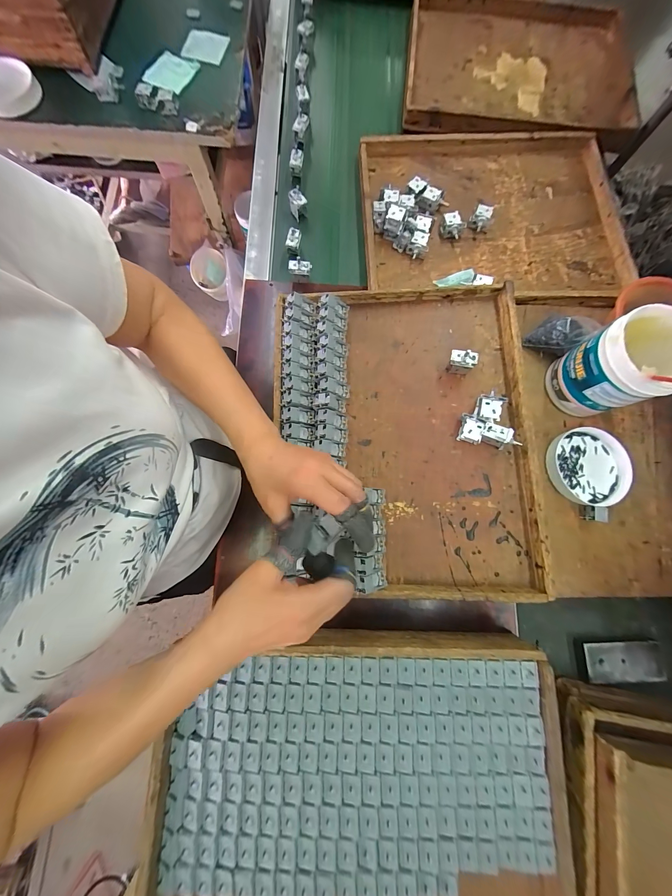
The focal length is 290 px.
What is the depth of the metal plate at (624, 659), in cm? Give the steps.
Edges: (584, 663), (662, 659)
Physical span ~ 12.0 cm
Apparent span = sqrt((662 - 584)**2 + (663 - 659)**2) = 78 px
Distance from the camera = focal length * physical span / apparent span = 290 * 12.0 / 78 = 44.6 cm
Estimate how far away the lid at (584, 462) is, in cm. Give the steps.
Edges: (545, 468), (632, 468)
Physical span ~ 14.3 cm
Apparent span = 632 - 545 = 87 px
Distance from the camera = focal length * physical span / apparent span = 290 * 14.3 / 87 = 47.7 cm
